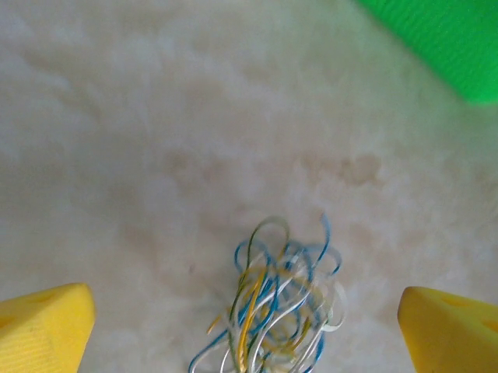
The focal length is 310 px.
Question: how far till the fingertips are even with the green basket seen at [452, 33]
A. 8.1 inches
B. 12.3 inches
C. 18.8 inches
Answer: A

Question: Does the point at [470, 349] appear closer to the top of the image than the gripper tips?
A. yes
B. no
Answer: B

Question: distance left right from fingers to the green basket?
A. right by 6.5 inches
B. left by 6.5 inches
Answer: A

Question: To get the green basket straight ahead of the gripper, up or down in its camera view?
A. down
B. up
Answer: B

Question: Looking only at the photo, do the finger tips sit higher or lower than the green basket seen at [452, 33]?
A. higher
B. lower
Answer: B

